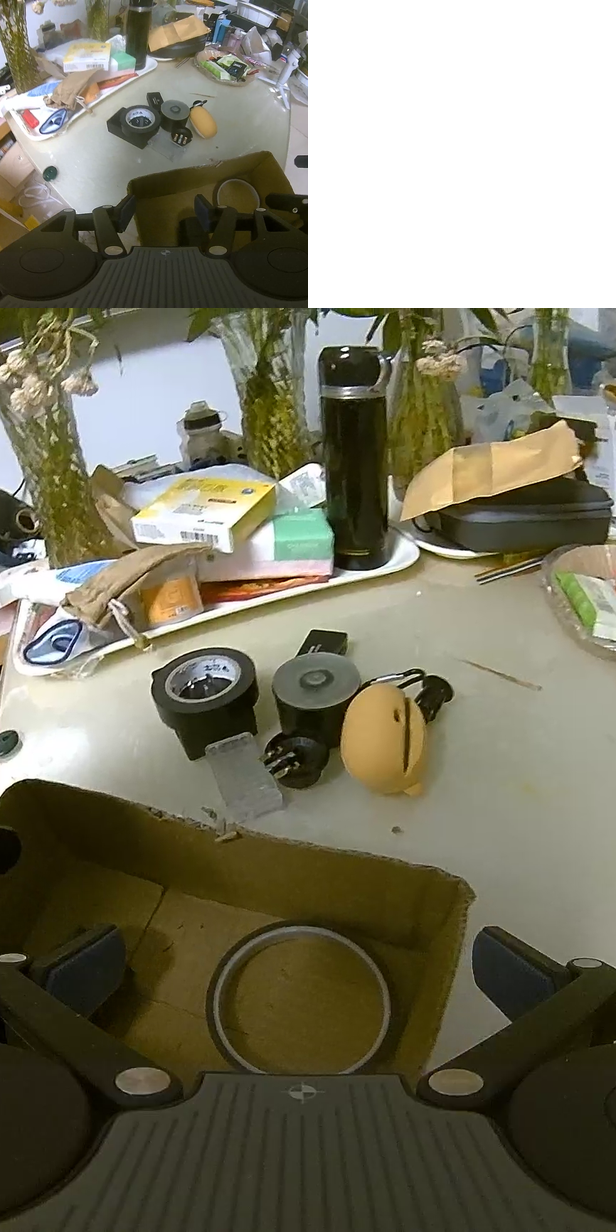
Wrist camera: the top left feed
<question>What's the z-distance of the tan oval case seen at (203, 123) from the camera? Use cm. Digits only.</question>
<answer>32</answer>
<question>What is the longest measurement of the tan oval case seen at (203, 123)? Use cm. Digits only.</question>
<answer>7</answer>
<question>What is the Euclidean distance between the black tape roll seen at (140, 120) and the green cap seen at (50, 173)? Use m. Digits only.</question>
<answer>0.19</answer>
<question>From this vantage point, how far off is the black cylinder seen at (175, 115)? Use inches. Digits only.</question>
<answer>13</answer>
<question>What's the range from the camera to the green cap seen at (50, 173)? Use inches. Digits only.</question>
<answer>10</answer>
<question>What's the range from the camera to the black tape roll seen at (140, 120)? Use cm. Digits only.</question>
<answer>31</answer>
